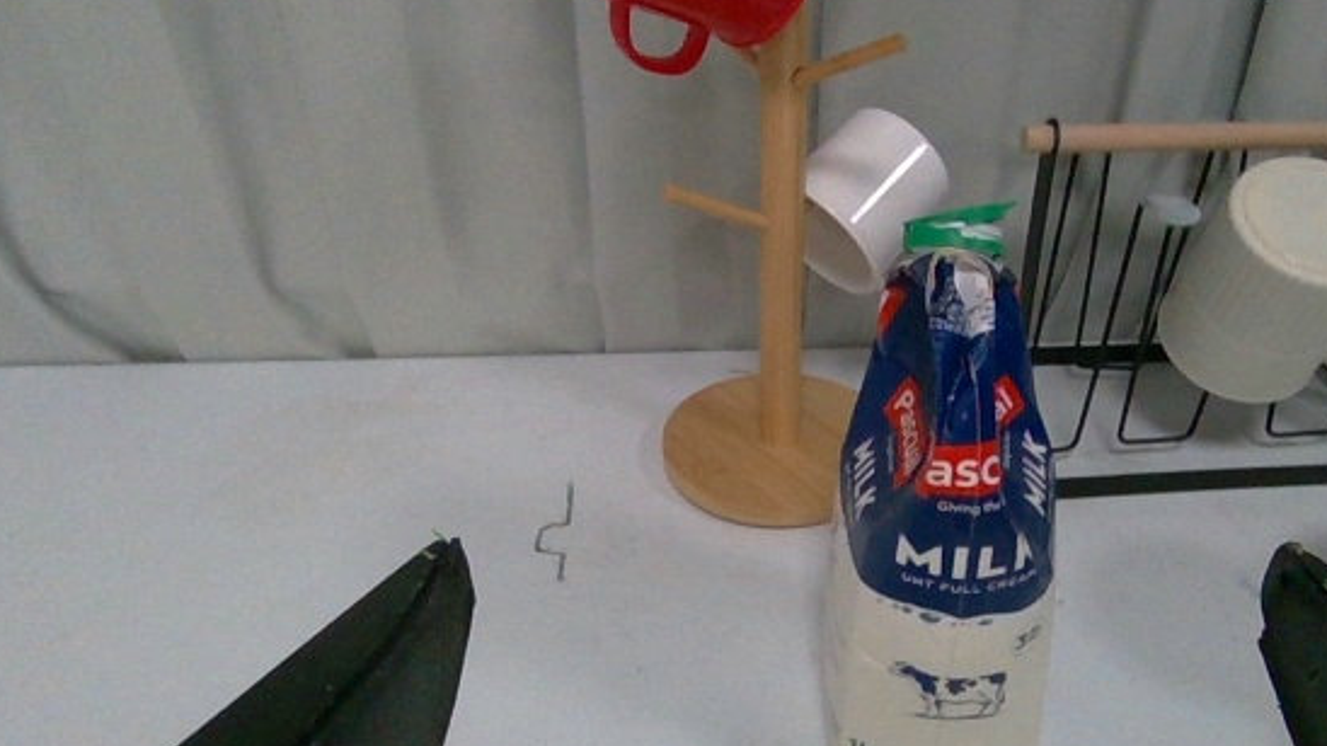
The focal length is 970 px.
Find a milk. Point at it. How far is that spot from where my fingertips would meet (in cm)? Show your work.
Where the fingertips would meet: pixel (845, 550), depth ≈ 10.2 cm
Milk: pixel (943, 553), depth ≈ 27.1 cm
Forward = object depth - fingertip depth = 27.1 - 10.2 = 16.9 cm
Right of the fingertips ≈ 4.2 cm
Down from the fingertips ≈ 3.6 cm
Straight-line distance = √(forward² + right² + down²) = √(16.9² + 4.2² + 3.6²) = 17.8 cm
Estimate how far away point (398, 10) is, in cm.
46.8
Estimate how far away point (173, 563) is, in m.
0.458
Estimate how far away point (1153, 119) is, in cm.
52.7
